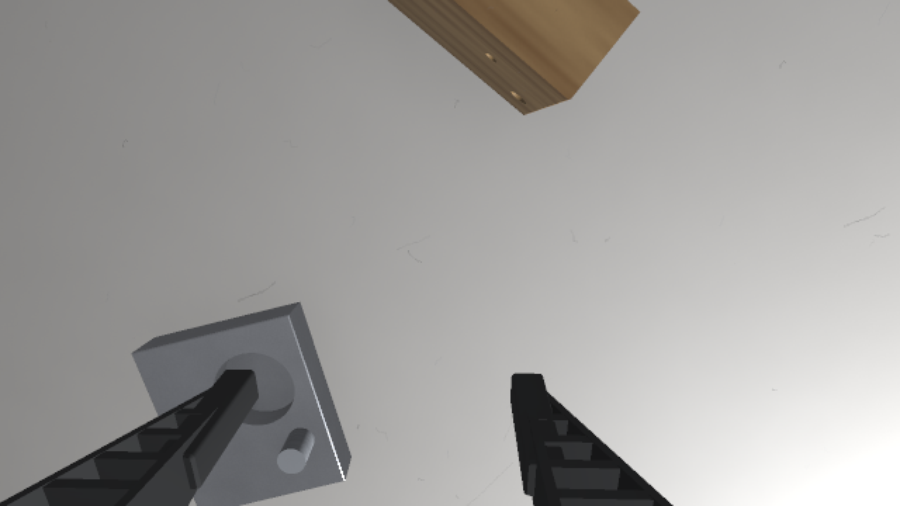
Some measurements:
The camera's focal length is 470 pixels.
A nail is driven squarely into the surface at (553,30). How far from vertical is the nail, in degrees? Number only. 0
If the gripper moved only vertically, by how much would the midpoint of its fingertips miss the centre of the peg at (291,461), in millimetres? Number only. 98
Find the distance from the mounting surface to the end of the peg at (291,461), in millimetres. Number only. 16
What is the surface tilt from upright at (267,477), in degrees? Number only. 90
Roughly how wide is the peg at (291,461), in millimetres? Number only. 12
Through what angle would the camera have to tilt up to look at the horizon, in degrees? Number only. 77
